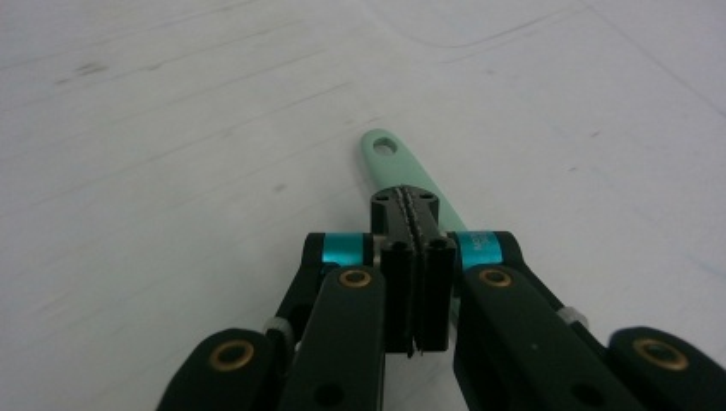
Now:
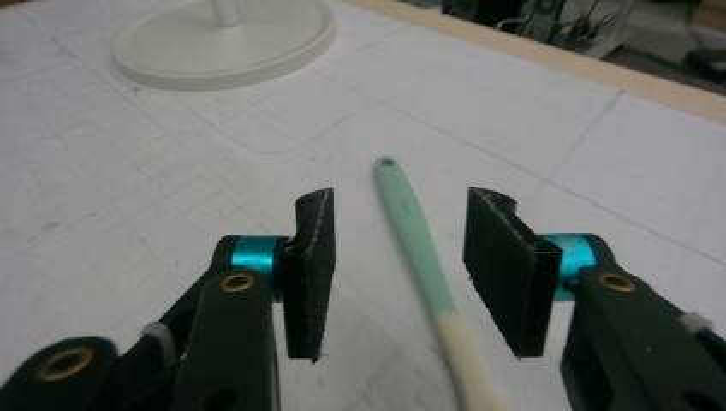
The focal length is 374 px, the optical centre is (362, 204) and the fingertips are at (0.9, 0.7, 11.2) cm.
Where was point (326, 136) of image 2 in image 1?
[510, 39]
